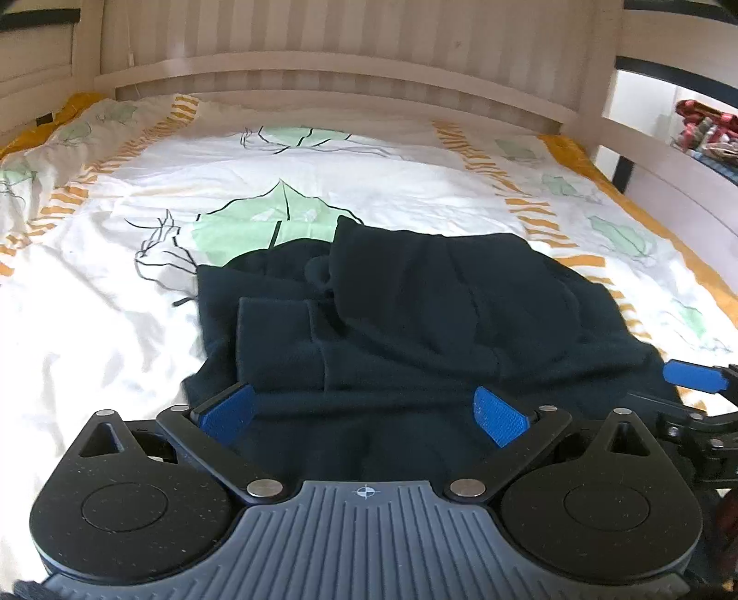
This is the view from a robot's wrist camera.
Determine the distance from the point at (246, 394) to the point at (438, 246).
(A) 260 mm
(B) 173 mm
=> A
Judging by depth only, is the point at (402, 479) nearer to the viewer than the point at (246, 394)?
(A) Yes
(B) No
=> B
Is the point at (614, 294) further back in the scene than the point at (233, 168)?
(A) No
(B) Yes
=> A
